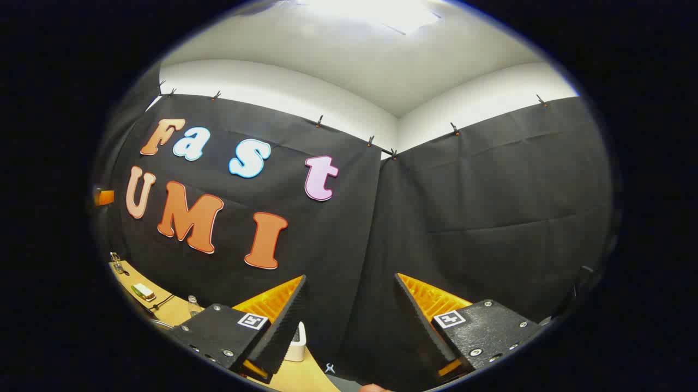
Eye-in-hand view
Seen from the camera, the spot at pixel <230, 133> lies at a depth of 0.771 m.
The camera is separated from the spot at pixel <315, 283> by 0.778 m.
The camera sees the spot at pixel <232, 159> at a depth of 0.754 m.
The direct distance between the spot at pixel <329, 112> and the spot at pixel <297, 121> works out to 1.102 m.
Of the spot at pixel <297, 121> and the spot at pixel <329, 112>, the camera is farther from the spot at pixel <329, 112>.
